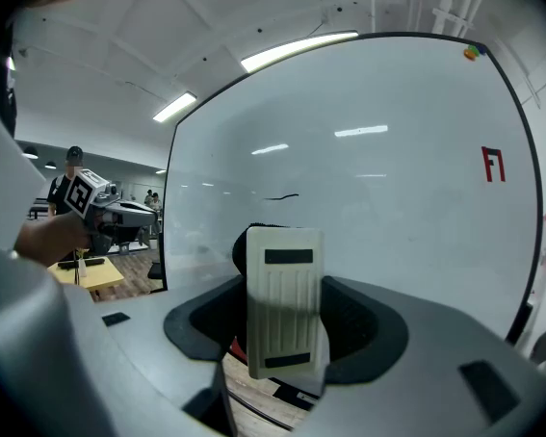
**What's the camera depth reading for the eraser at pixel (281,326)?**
That's 86 mm.

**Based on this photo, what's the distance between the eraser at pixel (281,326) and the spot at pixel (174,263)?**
It comes to 655 mm.

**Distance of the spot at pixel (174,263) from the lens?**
Depth: 563 mm.

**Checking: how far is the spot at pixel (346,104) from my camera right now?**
Maybe 201 mm.

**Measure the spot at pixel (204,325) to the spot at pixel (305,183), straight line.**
roughly 240 mm

